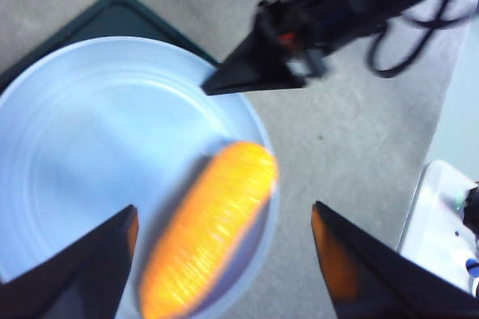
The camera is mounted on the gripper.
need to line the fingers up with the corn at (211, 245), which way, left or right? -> Left
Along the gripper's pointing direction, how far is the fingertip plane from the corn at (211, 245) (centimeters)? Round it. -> Around 11 cm
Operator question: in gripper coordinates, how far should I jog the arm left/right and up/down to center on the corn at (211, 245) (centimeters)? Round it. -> 1 cm to the left, 10 cm down
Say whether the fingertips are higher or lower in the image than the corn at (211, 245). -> Higher
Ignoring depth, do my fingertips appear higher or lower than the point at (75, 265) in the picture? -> Higher
